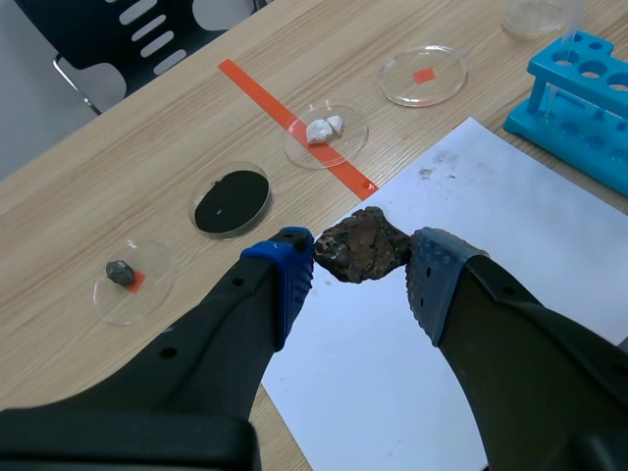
Can you tell me which is farther away, the point at (596, 173) or the point at (149, 198)? Reply in plain English.
The point at (149, 198), I'd say.
Tell me: the point at (418, 293) or the point at (538, 177), which is nearer the camera? Reply in plain English.
the point at (418, 293)
From the viewpoint of this shot, is the point at (445, 445) under 40 centimetres away?
yes
